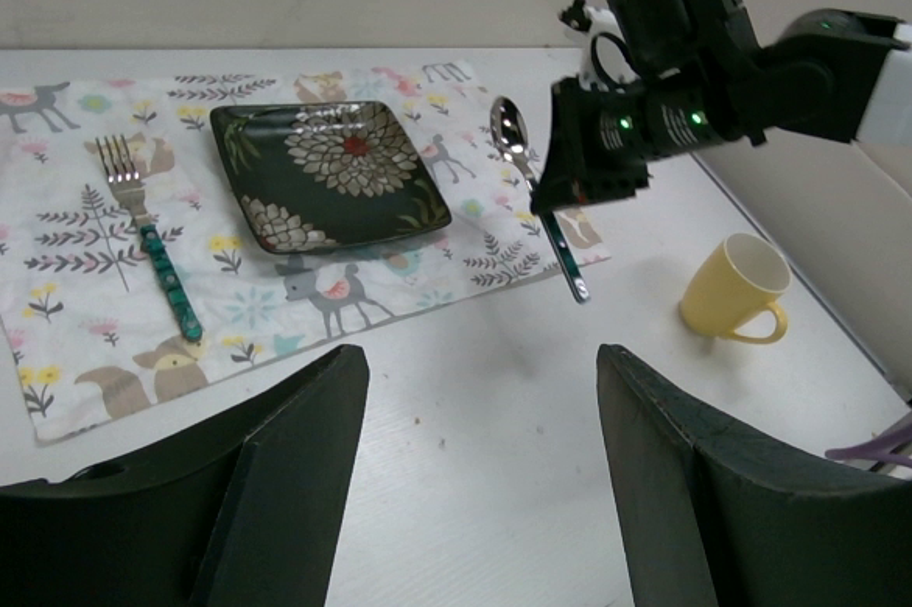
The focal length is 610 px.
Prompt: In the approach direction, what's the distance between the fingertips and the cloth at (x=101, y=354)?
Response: About 157 mm.

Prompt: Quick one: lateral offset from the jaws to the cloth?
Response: Left 283 mm.

